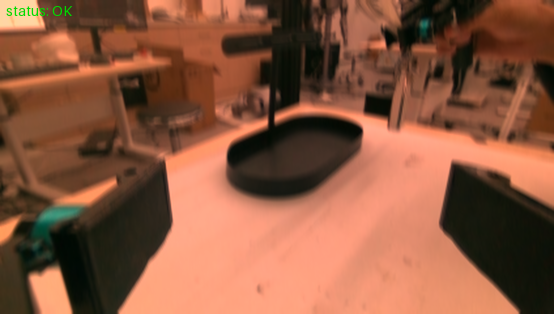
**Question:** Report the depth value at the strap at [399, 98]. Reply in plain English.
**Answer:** It's roughly 0.3 metres from the lens.

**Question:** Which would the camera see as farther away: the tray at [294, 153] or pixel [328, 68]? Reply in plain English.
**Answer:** Pixel [328, 68] is deeper.

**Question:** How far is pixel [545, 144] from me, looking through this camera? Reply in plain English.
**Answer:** Looks like 2.1 metres.

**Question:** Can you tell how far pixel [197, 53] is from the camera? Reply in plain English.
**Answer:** About 2.8 metres from the camera.

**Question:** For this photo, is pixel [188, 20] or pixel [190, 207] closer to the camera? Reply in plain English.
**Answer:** Should be pixel [190, 207].

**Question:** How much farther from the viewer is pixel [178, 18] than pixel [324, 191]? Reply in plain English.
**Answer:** 2.2 metres.

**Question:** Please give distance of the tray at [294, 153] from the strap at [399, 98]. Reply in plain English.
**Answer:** 0.2 metres or so.

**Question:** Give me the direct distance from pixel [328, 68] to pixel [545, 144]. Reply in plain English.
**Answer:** Roughly 2.3 metres.

